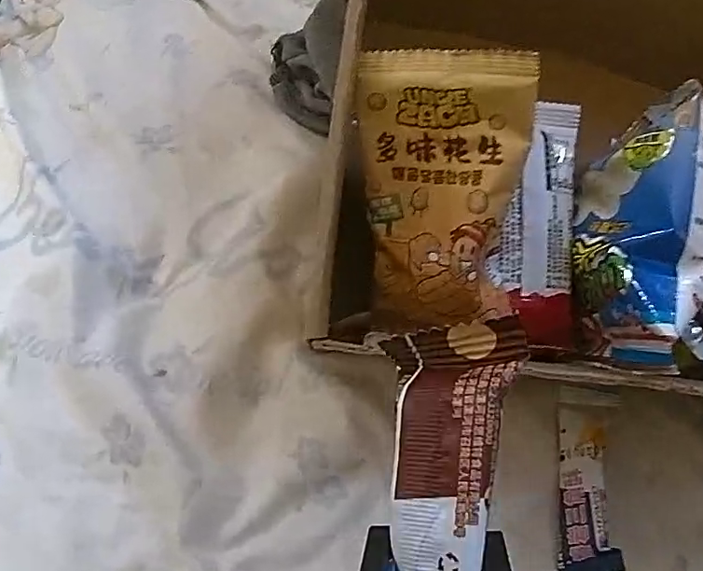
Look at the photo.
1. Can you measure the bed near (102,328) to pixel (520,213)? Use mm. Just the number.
183
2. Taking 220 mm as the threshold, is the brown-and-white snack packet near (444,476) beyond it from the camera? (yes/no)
no
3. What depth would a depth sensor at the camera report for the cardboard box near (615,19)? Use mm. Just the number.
245
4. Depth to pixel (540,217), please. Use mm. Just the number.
211
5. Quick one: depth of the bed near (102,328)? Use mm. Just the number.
241
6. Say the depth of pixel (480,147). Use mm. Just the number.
177
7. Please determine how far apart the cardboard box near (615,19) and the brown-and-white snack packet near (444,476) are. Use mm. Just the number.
251
